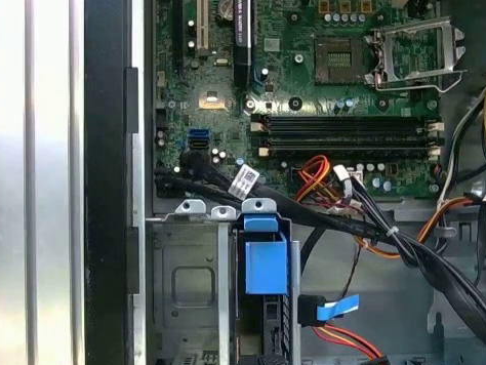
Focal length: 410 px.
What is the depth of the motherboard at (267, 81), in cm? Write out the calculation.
Physical span ≈ 23.2 cm
Endpoints: (155, 80), (433, 83)
Span in the image = √((433 − 155)² + (83 − 80)²) = 278 px
Depth = focal length × physical span / span in the image = 410 × 23.2 / 278 = 34.2 cm
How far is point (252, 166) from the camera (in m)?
0.34
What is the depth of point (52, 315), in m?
0.36
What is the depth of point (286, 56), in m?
0.35
